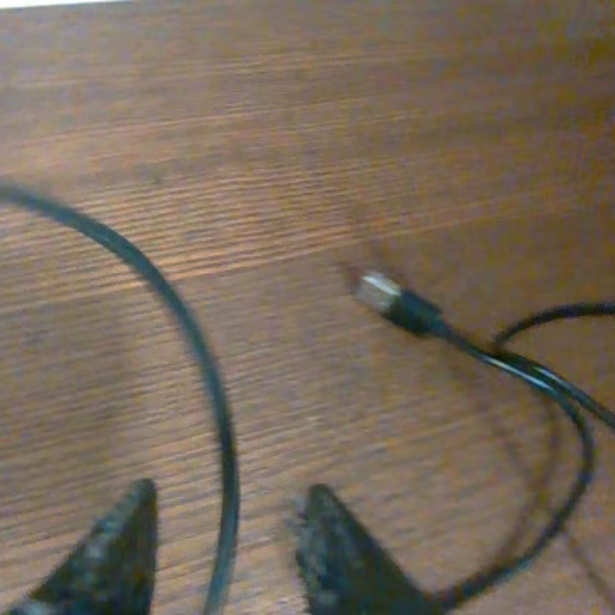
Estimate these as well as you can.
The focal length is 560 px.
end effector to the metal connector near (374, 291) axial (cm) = 11.8
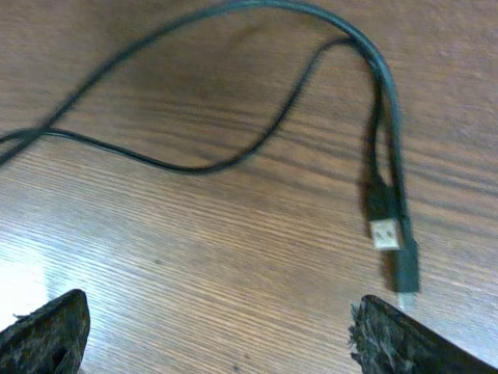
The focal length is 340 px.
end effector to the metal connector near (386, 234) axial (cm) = 6.6
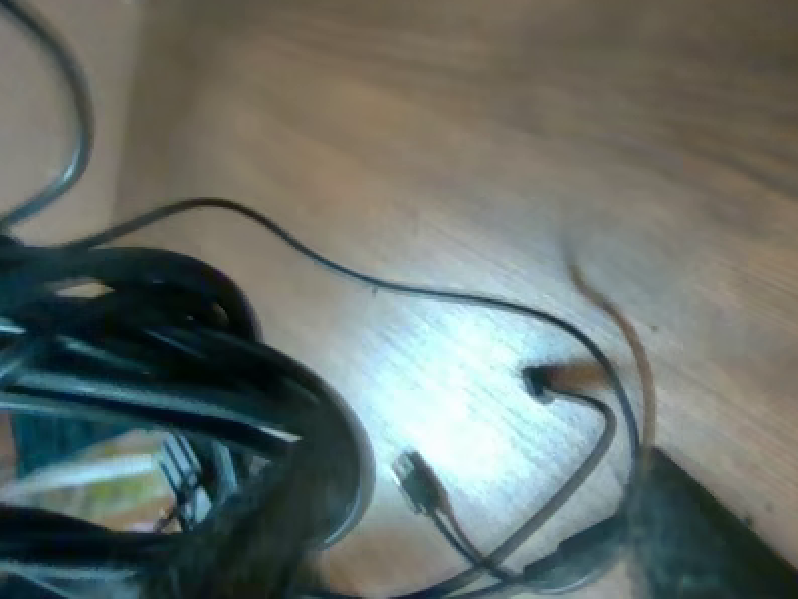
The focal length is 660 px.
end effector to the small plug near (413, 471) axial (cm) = 18.6
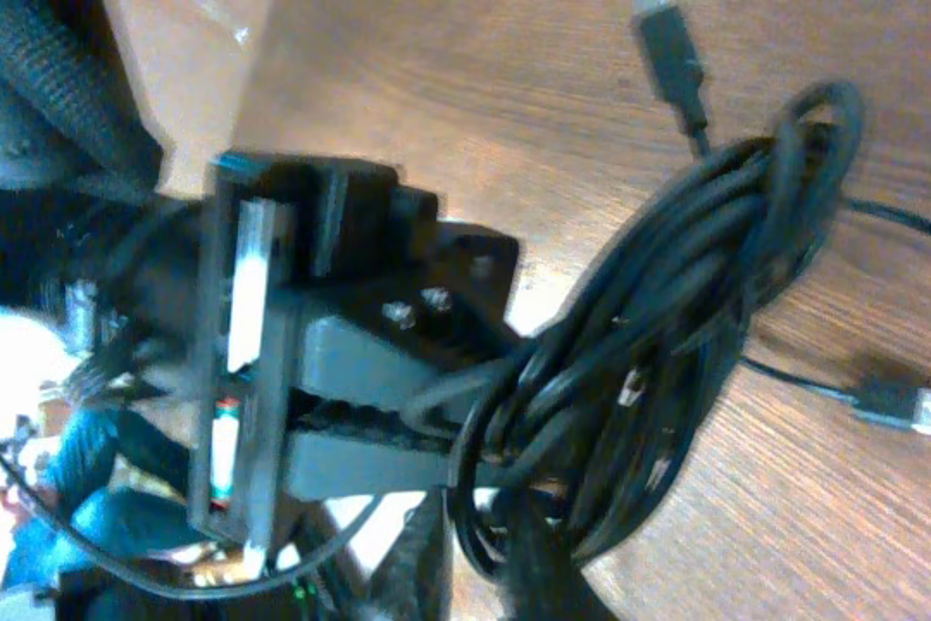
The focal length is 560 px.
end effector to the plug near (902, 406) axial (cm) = 7.6
